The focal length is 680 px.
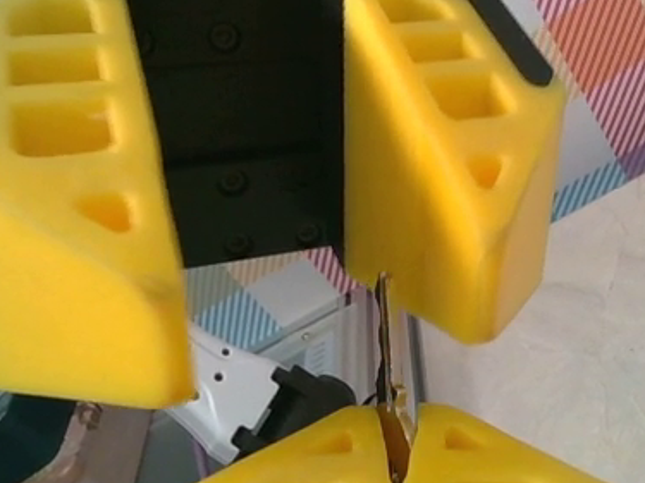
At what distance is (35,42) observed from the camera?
0.090 m

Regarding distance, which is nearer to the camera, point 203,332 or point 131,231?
point 131,231

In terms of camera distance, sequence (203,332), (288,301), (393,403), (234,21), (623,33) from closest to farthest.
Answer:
(393,403) < (234,21) < (203,332) < (623,33) < (288,301)

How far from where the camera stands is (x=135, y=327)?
0.067 meters

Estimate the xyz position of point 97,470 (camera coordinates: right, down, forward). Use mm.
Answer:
(-221, 225, 707)

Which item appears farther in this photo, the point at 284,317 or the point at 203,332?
the point at 284,317

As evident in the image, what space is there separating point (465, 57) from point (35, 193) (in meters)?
0.064

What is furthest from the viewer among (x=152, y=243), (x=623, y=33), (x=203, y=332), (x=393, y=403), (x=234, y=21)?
(x=623, y=33)

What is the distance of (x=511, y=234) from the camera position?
76 mm

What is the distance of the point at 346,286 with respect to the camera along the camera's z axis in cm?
80.6

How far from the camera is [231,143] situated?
0.465 feet

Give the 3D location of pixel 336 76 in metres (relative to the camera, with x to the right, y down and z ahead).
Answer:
(0.003, -0.032, 0.129)

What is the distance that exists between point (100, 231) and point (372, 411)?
0.140ft

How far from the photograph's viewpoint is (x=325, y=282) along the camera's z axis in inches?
31.63

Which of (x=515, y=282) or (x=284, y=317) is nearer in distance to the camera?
(x=515, y=282)

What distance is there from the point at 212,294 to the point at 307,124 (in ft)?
2.254

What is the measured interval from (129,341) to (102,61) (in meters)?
0.040

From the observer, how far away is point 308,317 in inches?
32.27

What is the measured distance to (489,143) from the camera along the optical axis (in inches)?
3.31

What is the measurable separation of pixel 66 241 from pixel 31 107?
22 millimetres

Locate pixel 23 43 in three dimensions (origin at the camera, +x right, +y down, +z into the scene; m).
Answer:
(-0.039, -0.026, 0.089)

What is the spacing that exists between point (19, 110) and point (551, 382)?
506mm

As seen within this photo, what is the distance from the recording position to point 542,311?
1.923 ft
